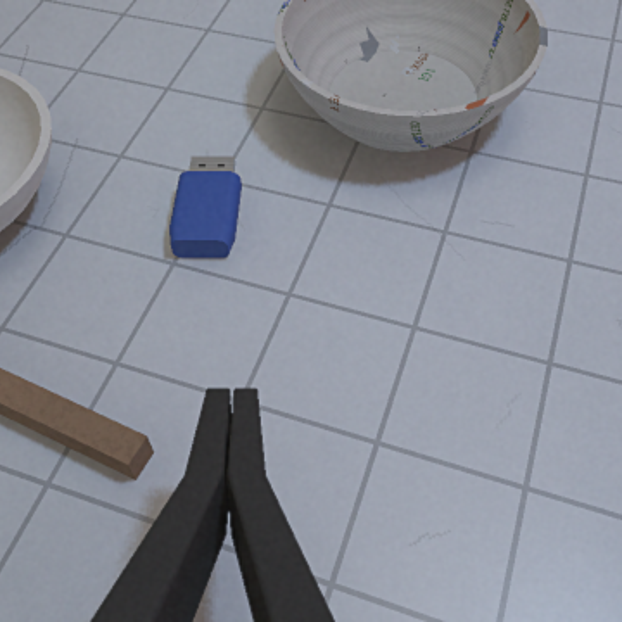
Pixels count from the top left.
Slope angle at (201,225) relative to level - 4°
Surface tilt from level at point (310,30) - 61°
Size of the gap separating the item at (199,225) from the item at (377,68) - 1.1 in
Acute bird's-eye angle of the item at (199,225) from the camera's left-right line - 88°
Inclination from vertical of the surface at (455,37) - 37°
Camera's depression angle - 54°
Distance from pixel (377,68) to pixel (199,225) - 3.9 in
